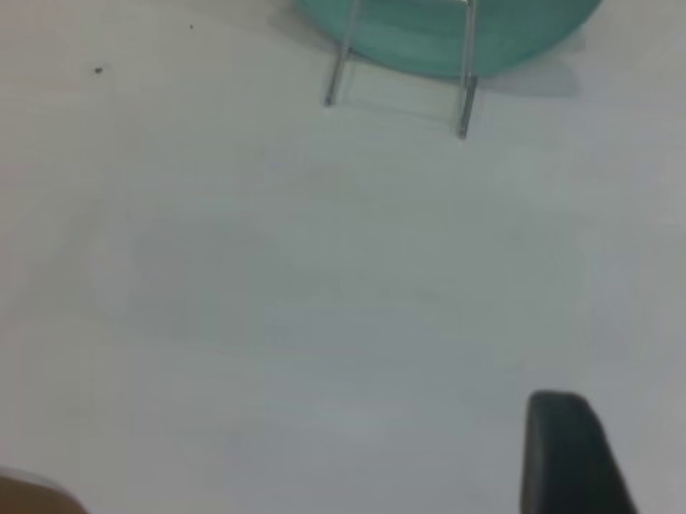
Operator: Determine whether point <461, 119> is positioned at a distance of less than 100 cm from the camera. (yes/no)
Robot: Yes.
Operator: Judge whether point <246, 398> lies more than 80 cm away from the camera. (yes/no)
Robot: No.
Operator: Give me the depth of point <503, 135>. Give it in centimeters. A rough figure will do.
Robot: 53 cm.
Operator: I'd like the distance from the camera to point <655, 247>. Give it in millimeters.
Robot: 493 mm.
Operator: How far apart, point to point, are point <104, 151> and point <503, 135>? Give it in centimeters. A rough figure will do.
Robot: 24 cm.
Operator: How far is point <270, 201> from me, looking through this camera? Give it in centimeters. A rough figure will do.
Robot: 50 cm.
